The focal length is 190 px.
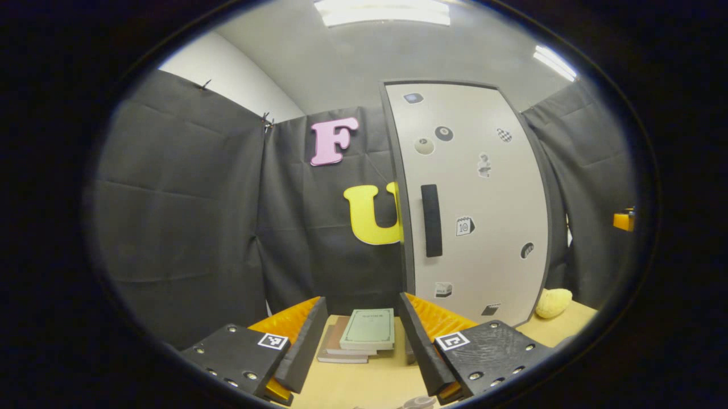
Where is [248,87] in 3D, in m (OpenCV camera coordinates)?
(-1.133, -1.338, 1.147)

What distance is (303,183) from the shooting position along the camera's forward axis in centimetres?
97.2

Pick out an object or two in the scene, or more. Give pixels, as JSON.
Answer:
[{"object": "table", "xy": [364, 385]}]

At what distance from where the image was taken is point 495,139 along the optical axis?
350mm

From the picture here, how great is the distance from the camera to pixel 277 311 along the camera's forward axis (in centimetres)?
82.2

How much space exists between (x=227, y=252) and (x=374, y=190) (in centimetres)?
82.3

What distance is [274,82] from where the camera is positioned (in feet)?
5.225

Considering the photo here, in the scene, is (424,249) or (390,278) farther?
(390,278)

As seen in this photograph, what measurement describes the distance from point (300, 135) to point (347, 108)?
15.52 inches

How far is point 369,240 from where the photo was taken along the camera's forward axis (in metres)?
0.867

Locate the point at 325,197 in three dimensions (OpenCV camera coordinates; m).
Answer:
(-0.194, -0.053, 0.941)

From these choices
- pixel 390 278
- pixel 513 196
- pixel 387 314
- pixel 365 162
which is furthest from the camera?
pixel 365 162

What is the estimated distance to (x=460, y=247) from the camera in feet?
1.123

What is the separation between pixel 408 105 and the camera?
0.405 metres

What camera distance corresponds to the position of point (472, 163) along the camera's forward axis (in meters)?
0.357

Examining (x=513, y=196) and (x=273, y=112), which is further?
(x=273, y=112)

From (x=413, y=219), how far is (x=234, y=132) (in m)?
1.096

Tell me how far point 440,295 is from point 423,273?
79 millimetres
